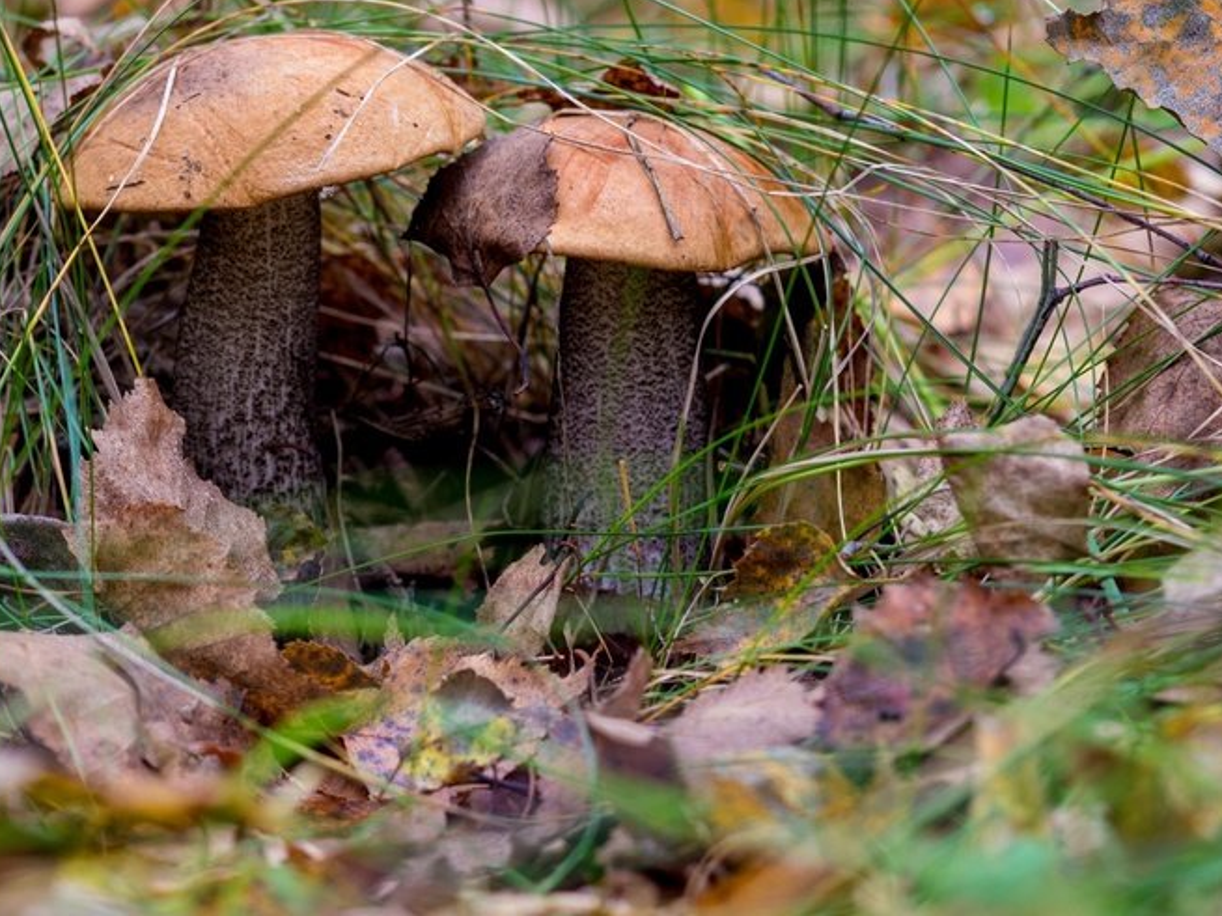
Depth estimate for the brown mushroom cap at 265,124, please. A rough figure will do. -> about 54 cm
So how far away from us is the mushroom at 262,221 in this picture? A rough figure will do. -> about 60 cm
What is the distance between the mushroom at 262,221 and the brown mushroom cap at 265,124, measured point to point? A rough figure will do. -> about 6 cm
For my depth test, please say which of pixel 273,86 and pixel 368,458 is the farther object. -> pixel 368,458
what is distance of the dry brown leaf at 180,553 to the camera
A rough figure will do. -> about 52 cm
What is the distance between the camera and the speckled mushroom stem at 625,418? A rough figure will do. -> about 59 cm
Find the distance between pixel 575,629 and the camera. A rough figure will do. -> about 55 cm
